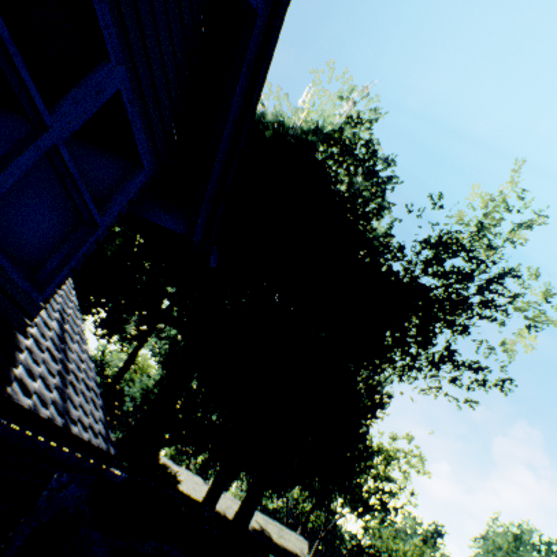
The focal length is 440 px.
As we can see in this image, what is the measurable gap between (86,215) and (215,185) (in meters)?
1.13

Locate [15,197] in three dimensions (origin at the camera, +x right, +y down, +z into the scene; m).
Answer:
(-2.25, -0.68, 3.66)

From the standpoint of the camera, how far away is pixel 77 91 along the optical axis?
272 centimetres

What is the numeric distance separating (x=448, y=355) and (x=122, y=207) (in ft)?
80.0

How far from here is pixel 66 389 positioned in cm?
363

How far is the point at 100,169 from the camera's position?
387cm

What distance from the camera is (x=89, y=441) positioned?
3728 millimetres

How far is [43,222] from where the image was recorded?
355 centimetres

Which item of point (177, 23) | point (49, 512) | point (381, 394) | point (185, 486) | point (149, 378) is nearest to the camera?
point (177, 23)

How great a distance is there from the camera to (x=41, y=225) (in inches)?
139

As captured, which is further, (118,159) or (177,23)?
(118,159)

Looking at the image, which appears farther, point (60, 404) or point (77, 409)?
point (77, 409)

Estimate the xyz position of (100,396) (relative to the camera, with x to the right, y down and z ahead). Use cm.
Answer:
(-198, 132, 474)

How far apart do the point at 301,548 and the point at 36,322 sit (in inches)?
2127

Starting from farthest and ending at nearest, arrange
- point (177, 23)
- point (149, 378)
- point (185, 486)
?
point (185, 486), point (149, 378), point (177, 23)

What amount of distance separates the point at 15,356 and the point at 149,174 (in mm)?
1828

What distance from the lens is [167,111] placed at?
3683 mm

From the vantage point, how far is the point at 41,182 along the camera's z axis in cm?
376

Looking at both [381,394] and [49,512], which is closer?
[49,512]

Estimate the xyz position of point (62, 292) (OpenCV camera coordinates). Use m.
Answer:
(-2.42, 0.16, 4.80)

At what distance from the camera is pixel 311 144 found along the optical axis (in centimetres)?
2586

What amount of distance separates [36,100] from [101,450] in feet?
10.4

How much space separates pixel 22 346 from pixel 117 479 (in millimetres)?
1971
